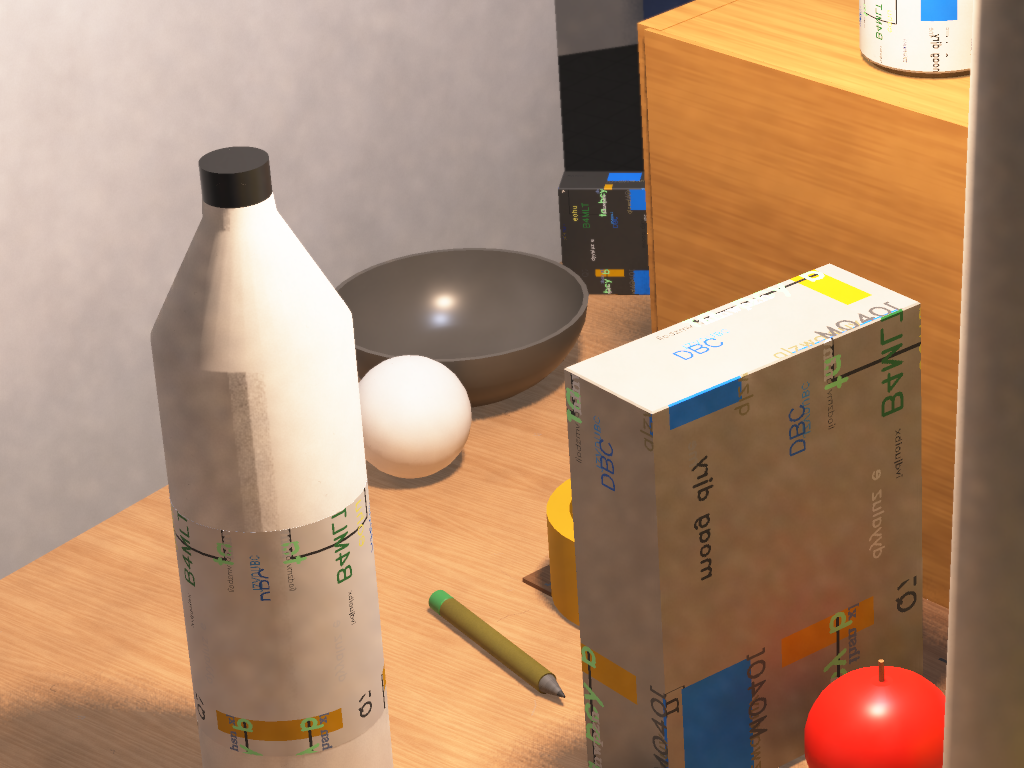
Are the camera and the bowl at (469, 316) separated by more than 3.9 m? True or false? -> false
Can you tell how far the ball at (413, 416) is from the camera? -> approx. 1.74 m
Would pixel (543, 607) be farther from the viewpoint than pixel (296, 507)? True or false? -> true
